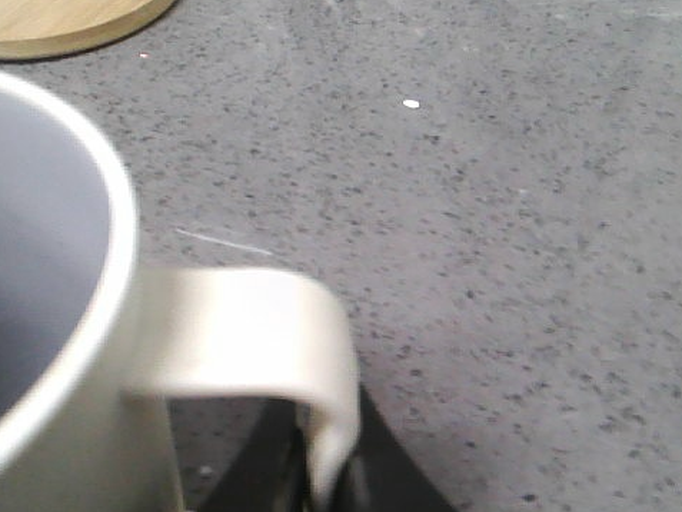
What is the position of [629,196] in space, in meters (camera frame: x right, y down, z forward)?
(0.082, -0.017, 0.203)

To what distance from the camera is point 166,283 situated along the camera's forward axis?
0.087m

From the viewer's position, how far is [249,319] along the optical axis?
0.276 feet

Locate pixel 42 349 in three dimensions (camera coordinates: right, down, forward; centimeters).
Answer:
(-5.5, 1.7, 12.9)

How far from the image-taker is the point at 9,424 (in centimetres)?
6.3

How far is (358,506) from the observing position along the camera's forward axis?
0.260 feet

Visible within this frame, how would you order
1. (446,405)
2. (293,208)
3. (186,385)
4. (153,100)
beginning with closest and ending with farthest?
(186,385), (446,405), (293,208), (153,100)

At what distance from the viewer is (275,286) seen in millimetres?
89

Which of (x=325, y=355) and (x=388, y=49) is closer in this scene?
(x=325, y=355)

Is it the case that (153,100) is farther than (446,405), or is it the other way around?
(153,100)

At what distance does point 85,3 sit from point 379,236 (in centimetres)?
17.4

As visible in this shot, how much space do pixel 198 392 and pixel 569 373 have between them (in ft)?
0.353

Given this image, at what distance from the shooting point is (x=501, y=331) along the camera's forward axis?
171 millimetres

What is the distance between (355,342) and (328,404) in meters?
0.089

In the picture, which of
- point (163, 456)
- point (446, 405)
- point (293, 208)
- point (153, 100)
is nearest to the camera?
point (163, 456)

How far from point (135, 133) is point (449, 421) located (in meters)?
0.148

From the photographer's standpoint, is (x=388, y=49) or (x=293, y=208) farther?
(x=388, y=49)

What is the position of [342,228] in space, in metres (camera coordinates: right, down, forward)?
(0.000, -0.008, 0.200)

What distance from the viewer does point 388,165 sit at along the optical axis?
0.719 ft

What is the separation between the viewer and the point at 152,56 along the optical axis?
275 mm

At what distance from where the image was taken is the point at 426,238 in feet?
0.641

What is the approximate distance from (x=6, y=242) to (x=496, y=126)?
0.534 feet

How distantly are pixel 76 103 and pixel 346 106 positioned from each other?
0.099 m
